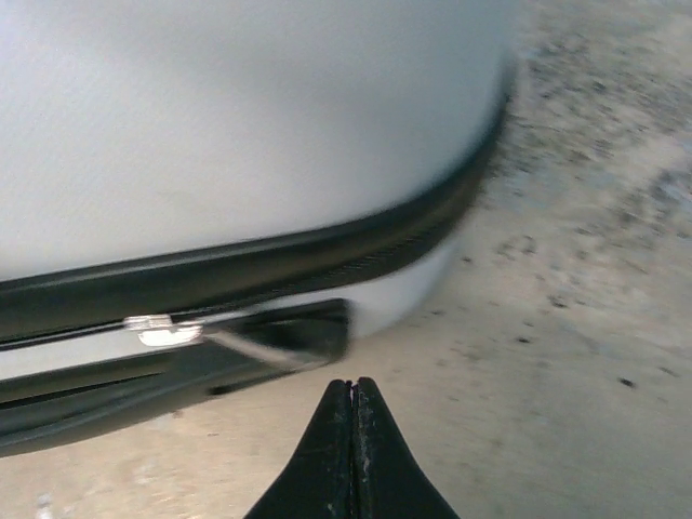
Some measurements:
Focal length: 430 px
Q1. Please tell me the depth of point <474, 228> as seen from the camera. Give it in m. Round it.
A1. It's about 0.22m away.

Q2. Please tell me the depth of point <147, 475> as seen from the camera. Give it in m. Round it.
A2. It's about 0.18m away.

Q3. Please tell me the depth of point <498, 408> as seen from the camera. Give it in m. Round it.
A3. It's about 0.18m away.

Q4. Please tell me the depth of point <691, 278> as seen from the camera. Give it in m. Round it.
A4. It's about 0.20m away.

